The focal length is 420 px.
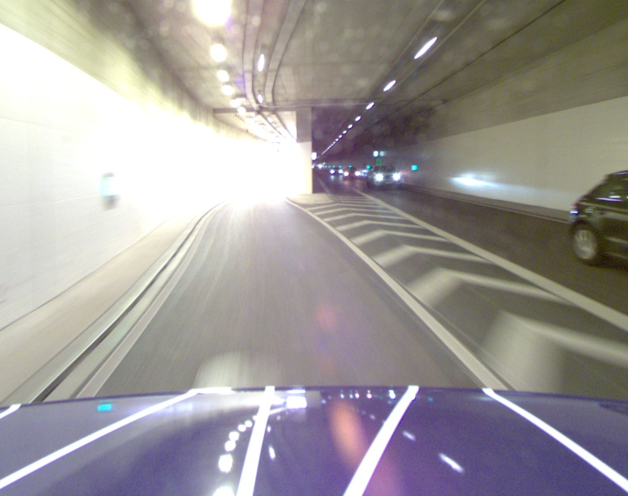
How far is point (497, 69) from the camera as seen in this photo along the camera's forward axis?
13761 millimetres

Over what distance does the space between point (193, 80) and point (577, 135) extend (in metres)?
12.6

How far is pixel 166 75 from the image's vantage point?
1260cm

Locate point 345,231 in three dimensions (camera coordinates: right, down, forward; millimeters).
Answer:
(846, -510, 12358)

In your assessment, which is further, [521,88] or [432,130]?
[432,130]

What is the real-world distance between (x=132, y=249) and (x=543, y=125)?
13.1 meters

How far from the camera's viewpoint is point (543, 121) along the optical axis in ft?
46.3

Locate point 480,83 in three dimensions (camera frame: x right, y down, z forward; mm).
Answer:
(6264, -6272, 16041)

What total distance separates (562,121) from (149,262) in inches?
488

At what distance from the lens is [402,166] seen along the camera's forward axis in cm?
3581

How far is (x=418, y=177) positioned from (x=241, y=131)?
14.1 metres

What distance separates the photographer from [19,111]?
4.03 meters

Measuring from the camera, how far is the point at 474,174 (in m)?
20.1

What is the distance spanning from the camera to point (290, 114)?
23496mm

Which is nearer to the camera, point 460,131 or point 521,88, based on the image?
point 521,88

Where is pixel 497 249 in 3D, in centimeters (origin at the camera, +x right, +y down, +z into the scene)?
(384, -3, 966)

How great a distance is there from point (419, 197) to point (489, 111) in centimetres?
730

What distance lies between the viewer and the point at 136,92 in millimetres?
8705

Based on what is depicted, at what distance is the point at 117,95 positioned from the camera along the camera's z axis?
23.9 ft

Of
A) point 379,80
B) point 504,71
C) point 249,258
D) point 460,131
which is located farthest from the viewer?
point 460,131

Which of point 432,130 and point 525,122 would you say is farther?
point 432,130

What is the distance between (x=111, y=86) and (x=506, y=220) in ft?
40.1

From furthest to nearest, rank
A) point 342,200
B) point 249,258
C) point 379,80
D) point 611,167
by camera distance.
point 342,200, point 379,80, point 611,167, point 249,258
